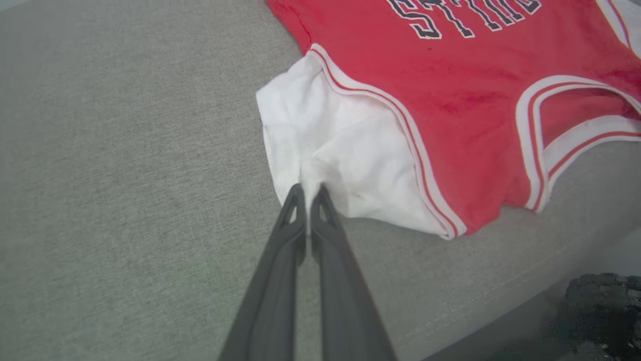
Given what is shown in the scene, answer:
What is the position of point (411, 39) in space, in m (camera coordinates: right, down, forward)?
(0.078, -0.114, 0.206)

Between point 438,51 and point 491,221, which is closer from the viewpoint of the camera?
point 491,221

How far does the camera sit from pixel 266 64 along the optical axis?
0.195 m

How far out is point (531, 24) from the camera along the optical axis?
0.221 metres

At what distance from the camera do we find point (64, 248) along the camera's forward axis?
0.453 ft

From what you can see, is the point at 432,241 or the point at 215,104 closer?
the point at 432,241

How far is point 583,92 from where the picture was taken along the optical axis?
0.193 metres

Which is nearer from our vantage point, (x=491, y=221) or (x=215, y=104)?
(x=491, y=221)

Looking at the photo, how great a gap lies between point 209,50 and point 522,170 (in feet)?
0.820

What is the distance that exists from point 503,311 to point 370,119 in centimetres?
14.0

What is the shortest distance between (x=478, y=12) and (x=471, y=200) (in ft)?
0.638

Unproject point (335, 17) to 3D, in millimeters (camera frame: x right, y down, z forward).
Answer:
(14, -138, 216)

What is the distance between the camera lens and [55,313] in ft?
0.416

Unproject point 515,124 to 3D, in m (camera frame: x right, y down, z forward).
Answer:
(0.139, -0.034, 0.171)

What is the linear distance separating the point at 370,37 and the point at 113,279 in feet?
0.806

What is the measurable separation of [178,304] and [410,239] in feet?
0.451

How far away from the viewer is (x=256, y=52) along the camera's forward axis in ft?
0.659

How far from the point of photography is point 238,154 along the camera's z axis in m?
0.164

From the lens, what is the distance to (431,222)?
0.477 ft

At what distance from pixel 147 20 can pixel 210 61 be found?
96 millimetres

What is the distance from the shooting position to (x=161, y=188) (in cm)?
15.3
